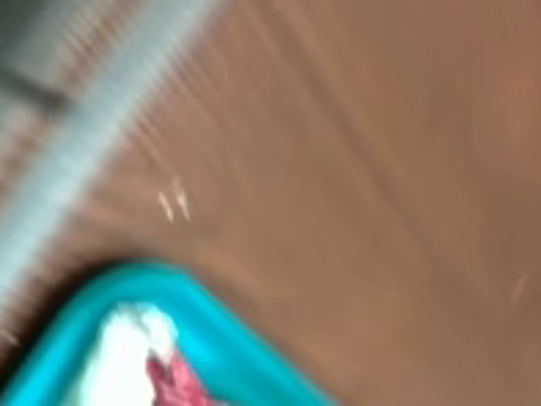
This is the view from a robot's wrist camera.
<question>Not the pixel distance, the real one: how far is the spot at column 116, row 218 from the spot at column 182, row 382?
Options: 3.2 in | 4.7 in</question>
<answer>3.2 in</answer>
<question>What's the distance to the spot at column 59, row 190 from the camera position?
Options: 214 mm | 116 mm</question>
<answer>214 mm</answer>
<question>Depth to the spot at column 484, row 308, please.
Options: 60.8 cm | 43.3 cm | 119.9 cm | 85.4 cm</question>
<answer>60.8 cm</answer>
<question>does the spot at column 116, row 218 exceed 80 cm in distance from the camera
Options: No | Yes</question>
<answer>No</answer>
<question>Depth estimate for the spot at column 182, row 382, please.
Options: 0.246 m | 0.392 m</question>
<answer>0.392 m</answer>
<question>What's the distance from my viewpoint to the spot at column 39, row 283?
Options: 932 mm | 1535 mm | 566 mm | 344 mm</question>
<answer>344 mm</answer>
